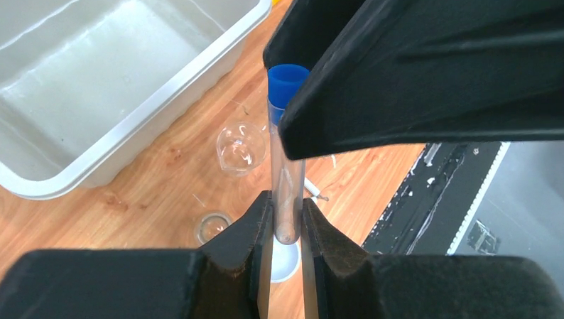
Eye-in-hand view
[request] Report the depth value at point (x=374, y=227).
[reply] It's 43.8 cm away.
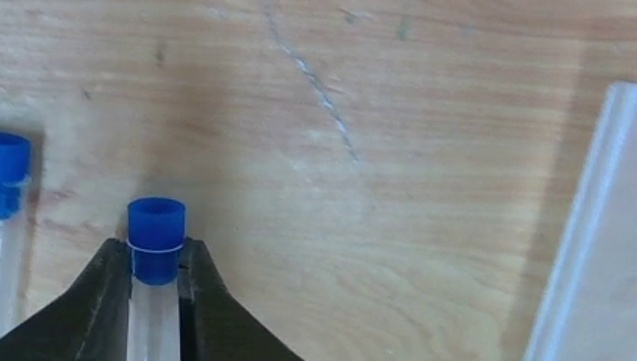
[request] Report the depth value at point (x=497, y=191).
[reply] It's 15.9 cm away.
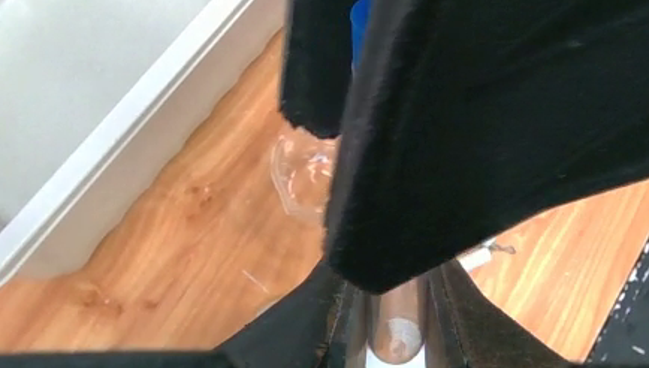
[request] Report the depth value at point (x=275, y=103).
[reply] It's 45.6 cm away.
